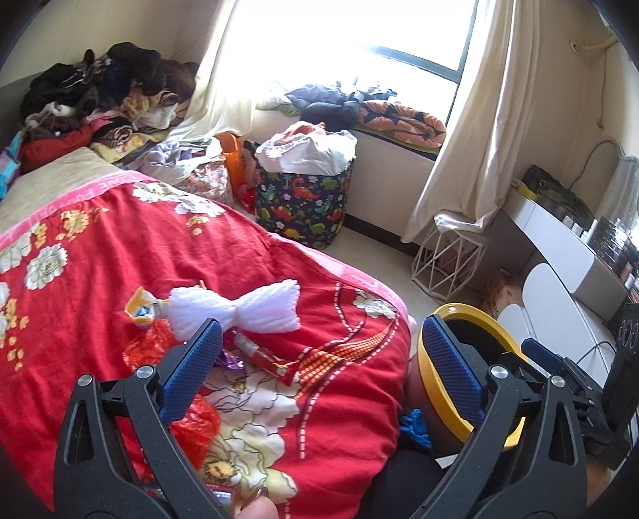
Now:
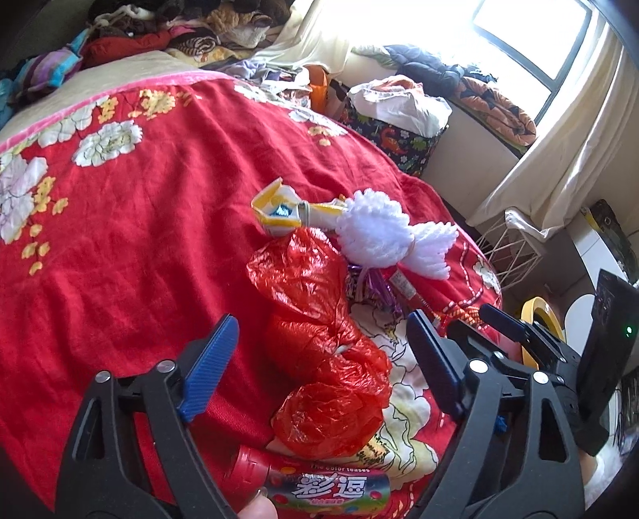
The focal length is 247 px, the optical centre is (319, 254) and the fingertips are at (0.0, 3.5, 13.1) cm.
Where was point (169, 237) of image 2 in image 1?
[85, 339]
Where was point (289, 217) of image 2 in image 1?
[145, 315]
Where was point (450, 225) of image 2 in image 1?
[288, 281]
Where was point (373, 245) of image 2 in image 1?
[184, 327]
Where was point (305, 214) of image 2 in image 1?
[159, 309]
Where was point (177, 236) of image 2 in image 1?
[88, 338]
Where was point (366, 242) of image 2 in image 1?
[179, 326]
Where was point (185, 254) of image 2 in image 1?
[93, 350]
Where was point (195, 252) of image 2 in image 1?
[99, 348]
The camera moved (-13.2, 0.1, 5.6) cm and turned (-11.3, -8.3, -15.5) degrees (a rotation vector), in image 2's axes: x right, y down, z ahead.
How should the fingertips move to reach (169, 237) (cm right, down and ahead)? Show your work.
Same point in image 1: (85, 339)
Lens distortion: too large to triangulate
Depth by eye: about 15.0 cm
Right of the camera: about -10.5 cm
Down from the camera: about -1.2 cm
From the fingertips = (right, down, depth) - fingertips = (-10.5, -1.2, 15.0) - (0.0, 3.5, 13.1) = (-10.5, -4.7, 1.9) cm
Between the fingers? no
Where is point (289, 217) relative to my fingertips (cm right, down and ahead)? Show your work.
Same point in image 1: (145, 315)
Lens distortion: too large to triangulate
Depth by eye: about 18.0 cm
Right of the camera = (x - centre x) * depth / focal length = (289 - 319) * 18.0 / 247 = -2.2 cm
Down from the camera = (y - centre y) * depth / focal length = (217 - 254) * 18.0 / 247 = -2.7 cm
From the fingertips = (right, down, depth) - fingertips = (-2.2, -2.7, 18.0) - (0.0, 3.5, 13.1) = (-2.2, -6.2, 4.9) cm
Between the fingers? no
